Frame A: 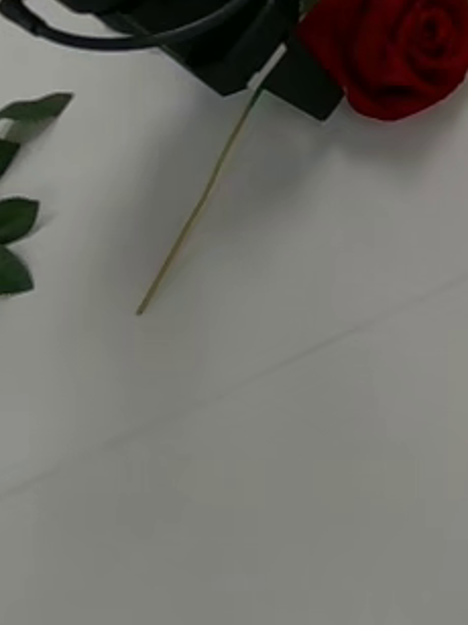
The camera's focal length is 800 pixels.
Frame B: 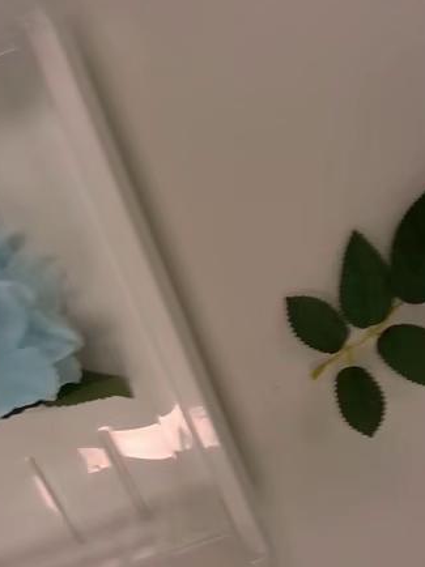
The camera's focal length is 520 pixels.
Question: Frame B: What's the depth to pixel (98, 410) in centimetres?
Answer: 30.8 centimeters

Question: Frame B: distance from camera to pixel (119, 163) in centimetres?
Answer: 27.9 centimeters

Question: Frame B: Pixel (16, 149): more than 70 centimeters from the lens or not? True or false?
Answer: false

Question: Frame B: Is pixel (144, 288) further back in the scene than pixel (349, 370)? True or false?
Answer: false

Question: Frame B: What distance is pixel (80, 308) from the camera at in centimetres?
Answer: 29.3 centimeters

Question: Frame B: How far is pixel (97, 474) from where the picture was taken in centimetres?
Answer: 31.9 centimeters

